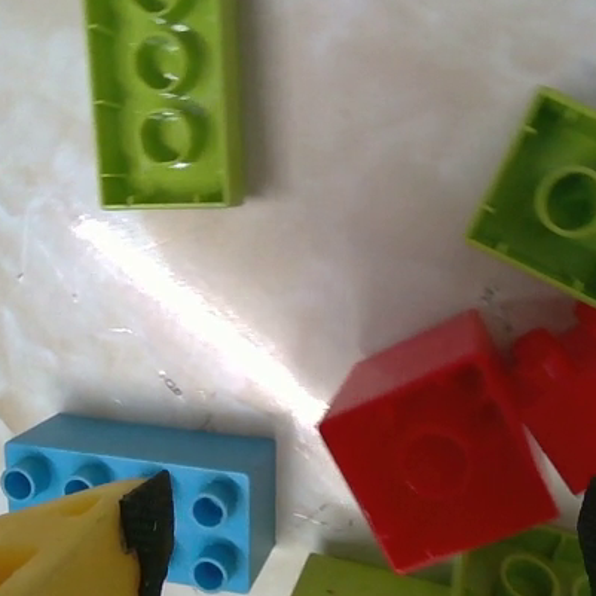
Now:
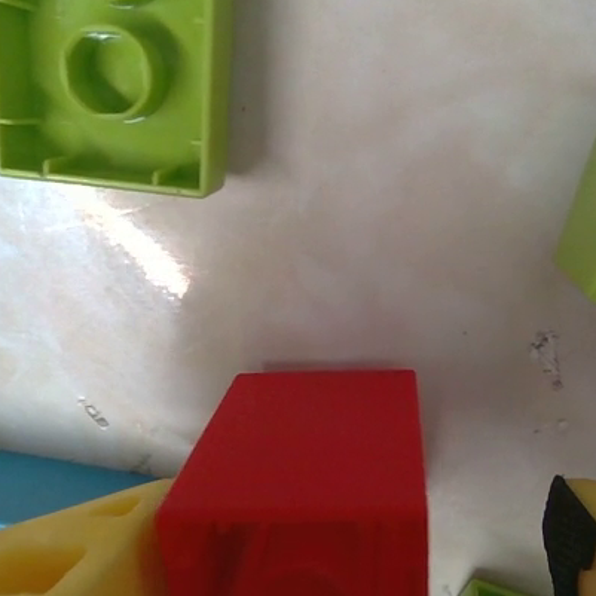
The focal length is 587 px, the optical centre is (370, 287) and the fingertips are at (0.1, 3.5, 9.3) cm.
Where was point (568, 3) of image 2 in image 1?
[461, 49]
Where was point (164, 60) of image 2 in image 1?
[198, 125]
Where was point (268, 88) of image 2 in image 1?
[268, 134]
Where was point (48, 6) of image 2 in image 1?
[128, 104]
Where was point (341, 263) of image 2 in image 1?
[332, 251]
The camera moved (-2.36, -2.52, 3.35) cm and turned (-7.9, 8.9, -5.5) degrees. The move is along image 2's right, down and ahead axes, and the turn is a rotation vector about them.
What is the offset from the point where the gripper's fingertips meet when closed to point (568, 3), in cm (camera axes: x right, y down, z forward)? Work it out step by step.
Match in image 1: (461, 49)
Lens distortion: small
Without the rotation = (461, 49) rotated by (7.9, -8.9, 5.5) degrees = (400, -41)
Shift in x = 400 - 568 = -168 px
Pixels from centre = 400 - 370 = 30 px
Depth = (focal length * move right - pixels from centre * move ahead) / shift = (587 * (-2.36) - 30 * 3.35) / (-168) = (-1385.32 - 100.5) / (-168) = -1485.82 / (-168) = 8.8 cm
Right of the camera = (x - centre x) * depth / focal length = (568 - 370) * 8.8 / 587 = 3.0 cm
Down from the camera = (y - centre y) * depth / focal length = (3 - 287) * 8.8 / 587 = -4.3 cm
Offset = (right, down, depth) - fingertips = (3.0, -4.3, 8.8) - (0.1, 3.5, 9.3) = (2.9, -7.8, -0.5) cm
Between the fingers? no
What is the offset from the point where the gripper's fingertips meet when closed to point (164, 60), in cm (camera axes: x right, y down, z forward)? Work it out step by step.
Match in image 1: (198, 125)
Lens distortion: small
Without the rotation = (198, 125) rotated by (7.9, -8.9, 5.5) degrees = (104, -2)
Shift in y = -2 - 60 = -62 px
Pixels from centre = -2 - 287 = -289 px
Depth = (focal length * move down - pixels from centre * move ahead) / shift = (587 * (-2.52) - (-289) * 3.35) / (-62) = (-1479.24 - (-968.15)) / (-62) = -511.09 / (-62) = 8.2 cm
Right of the camera = (x - centre x) * depth / focal length = (164 - 370) * 8.2 / 587 = -2.9 cm
Down from the camera = (y - centre y) * depth / focal length = (60 - 287) * 8.2 / 587 = -3.2 cm
Offset = (right, down, depth) - fingertips = (-2.9, -3.2, 8.2) - (0.1, 3.5, 9.3) = (-3.0, -6.7, -1.1) cm
Between the fingers? no
